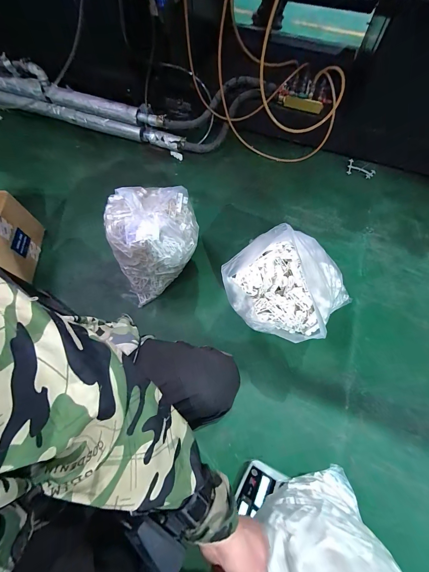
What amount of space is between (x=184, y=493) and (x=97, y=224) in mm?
1145

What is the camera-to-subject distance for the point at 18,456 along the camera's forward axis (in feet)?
0.594

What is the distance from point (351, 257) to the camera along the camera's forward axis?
3.414ft

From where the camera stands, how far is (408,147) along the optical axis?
111.8 centimetres

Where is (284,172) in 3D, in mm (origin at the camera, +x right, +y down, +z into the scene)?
(360, -583, 1255)

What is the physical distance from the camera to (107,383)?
8.65 inches

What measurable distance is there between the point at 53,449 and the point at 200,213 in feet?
3.505

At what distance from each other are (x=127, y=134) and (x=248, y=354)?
1219 millimetres

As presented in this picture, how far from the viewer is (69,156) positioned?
4.611 ft

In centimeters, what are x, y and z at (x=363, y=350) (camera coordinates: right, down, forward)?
(53.6, 22.9, 87.7)

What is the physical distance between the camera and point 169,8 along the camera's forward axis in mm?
951

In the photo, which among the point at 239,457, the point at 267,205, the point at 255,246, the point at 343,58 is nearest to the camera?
the point at 255,246

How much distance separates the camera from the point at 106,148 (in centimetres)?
134.9

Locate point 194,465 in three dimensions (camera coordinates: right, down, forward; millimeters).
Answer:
(-22, 207, 294)

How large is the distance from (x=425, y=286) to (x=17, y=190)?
1.949 meters

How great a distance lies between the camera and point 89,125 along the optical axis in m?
1.333

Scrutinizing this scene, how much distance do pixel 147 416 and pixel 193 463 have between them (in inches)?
3.62

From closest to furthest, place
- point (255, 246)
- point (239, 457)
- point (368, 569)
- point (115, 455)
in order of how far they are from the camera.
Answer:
point (115, 455) < point (368, 569) < point (255, 246) < point (239, 457)

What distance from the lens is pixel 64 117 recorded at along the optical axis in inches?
53.07

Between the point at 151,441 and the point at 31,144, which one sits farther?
the point at 31,144

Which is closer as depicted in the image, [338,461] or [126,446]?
[126,446]

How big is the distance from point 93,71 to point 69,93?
0.535 ft

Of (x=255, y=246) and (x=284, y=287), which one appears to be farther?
(x=284, y=287)
